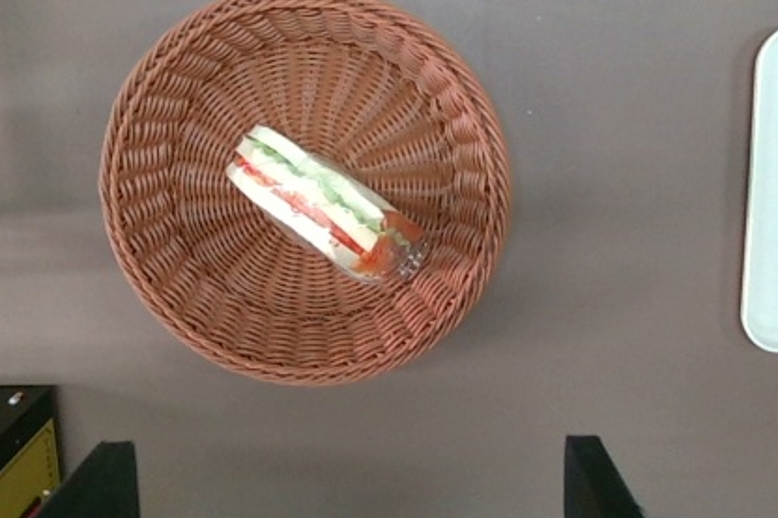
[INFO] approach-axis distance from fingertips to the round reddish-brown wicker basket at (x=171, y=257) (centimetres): 39.0
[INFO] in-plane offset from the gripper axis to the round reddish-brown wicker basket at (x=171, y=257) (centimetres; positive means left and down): (+16.3, +7.0)
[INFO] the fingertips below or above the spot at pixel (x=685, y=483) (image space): above
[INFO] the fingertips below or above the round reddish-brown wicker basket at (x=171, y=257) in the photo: below
